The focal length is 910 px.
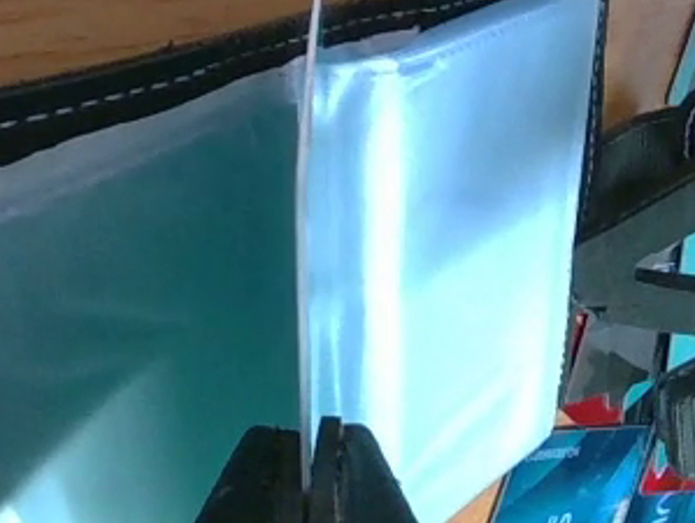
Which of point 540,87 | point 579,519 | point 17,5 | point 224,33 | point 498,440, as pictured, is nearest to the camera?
point 17,5

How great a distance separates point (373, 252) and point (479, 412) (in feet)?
0.18

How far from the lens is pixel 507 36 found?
5.45 inches

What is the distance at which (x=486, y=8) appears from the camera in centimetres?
14.0

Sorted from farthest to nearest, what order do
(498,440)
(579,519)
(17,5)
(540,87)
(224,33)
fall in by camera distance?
(579,519) > (498,440) > (540,87) > (224,33) > (17,5)

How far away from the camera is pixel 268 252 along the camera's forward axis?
0.409ft

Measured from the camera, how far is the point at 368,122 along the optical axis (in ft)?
0.40

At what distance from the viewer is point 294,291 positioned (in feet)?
0.43

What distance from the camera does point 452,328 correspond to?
15.4cm

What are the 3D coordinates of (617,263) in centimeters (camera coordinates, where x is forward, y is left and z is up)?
(18.9, -5.5, 0.0)

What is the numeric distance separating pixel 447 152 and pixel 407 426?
47 mm

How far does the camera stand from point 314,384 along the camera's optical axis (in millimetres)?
130

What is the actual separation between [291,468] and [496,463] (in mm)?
106

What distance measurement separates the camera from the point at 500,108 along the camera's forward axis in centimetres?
14.3

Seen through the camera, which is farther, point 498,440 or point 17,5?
point 498,440

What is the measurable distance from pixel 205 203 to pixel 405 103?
0.03 metres

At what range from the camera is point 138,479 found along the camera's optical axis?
119 mm

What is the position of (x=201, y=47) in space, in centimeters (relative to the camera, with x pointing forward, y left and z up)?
(11.0, 1.8, 2.6)

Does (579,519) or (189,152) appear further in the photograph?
(579,519)

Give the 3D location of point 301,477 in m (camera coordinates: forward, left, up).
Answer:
(0.084, 0.004, -0.019)

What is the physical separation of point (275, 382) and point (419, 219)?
3.2 cm

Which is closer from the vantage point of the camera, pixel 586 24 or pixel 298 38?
pixel 298 38

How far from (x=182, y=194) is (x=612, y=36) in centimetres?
11.2
